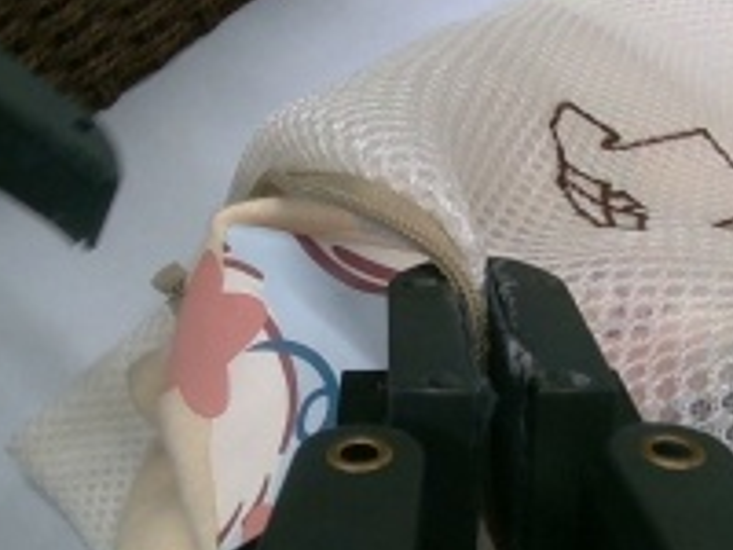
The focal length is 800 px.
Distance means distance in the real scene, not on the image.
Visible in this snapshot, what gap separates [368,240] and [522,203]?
0.111 meters

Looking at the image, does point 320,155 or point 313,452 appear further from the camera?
point 320,155

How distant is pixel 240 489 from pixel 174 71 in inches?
10.53

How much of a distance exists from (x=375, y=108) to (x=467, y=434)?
0.255 feet

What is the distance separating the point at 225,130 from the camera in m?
0.312

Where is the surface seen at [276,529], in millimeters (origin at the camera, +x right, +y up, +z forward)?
(-7, -21, 64)

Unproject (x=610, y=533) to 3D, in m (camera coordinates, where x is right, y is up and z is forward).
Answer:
(0.023, -0.024, 0.073)

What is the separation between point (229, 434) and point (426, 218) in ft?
0.135

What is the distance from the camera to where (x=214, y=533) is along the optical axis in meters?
0.103

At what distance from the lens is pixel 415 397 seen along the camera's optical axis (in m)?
0.080

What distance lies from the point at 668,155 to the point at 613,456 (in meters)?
0.199

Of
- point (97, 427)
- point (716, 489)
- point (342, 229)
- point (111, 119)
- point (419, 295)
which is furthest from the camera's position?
point (111, 119)

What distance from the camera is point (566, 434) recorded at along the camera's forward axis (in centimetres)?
7.9

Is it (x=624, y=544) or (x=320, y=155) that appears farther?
(x=320, y=155)

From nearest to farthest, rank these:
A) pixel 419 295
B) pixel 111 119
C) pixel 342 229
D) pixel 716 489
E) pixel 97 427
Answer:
pixel 716 489
pixel 419 295
pixel 342 229
pixel 97 427
pixel 111 119

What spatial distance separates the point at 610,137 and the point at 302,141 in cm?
14.8

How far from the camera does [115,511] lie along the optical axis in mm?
211

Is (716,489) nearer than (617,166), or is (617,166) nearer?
(716,489)

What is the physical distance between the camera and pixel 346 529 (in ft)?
0.209

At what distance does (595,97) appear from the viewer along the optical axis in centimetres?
25.9

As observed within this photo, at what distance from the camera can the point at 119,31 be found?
1.048 ft

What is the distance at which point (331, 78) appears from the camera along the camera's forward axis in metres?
0.317

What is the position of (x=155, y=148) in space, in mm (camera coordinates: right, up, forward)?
(-80, 48, 315)
